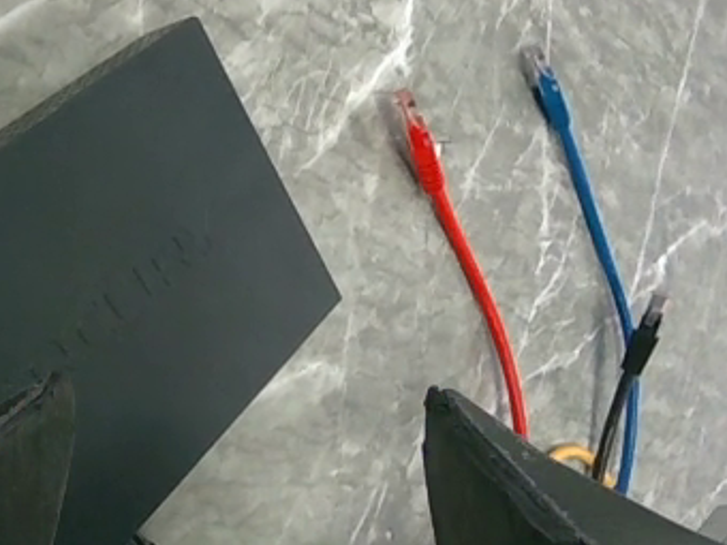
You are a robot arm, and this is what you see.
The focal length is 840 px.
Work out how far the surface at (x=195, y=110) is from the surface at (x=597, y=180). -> 29.3 cm.
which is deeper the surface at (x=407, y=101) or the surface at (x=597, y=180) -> The surface at (x=597, y=180).
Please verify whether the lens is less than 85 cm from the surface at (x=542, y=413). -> Yes.
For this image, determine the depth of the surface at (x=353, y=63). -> 31.9 cm.
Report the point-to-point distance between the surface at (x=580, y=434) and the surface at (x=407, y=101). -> 20.9 cm.
